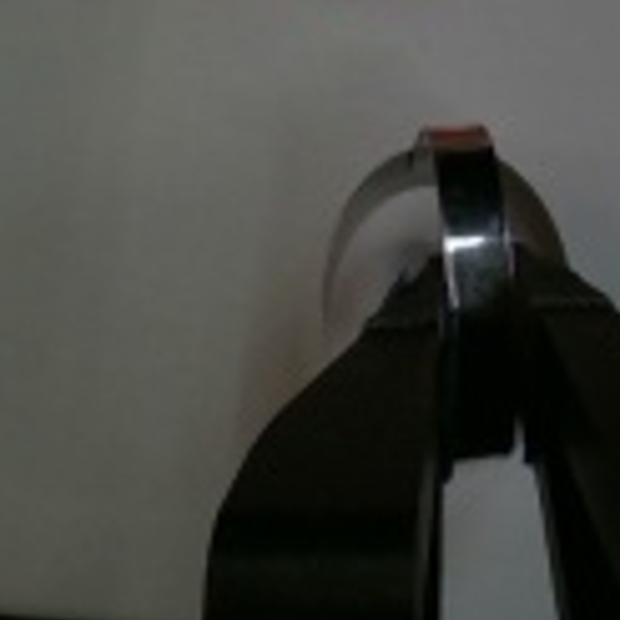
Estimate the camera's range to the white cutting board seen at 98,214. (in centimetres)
21.8 centimetres.
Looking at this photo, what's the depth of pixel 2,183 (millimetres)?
219 millimetres.
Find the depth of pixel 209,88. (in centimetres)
21.9 centimetres.
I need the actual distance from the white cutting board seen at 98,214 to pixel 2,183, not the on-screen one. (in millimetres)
25 millimetres.
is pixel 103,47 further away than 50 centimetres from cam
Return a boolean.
False
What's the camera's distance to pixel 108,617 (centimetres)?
21.6 centimetres.
